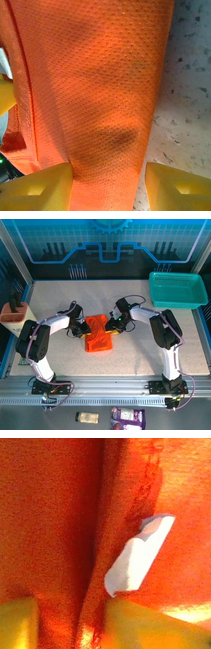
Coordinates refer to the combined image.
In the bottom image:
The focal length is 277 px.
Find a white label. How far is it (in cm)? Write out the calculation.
Position in the image: (137, 564)
Endpoints: (112, 596), (166, 514)
Size in the image = √((166 - 112)² + (596 - 514)²) = 98 px
Physical size ≈ 3.1 cm
Depth = focal length · physical size / size in the image = 277 · 3.1 / 98 = 8.8 cm
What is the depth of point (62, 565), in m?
0.09
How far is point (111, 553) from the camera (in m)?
0.08
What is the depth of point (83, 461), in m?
0.07
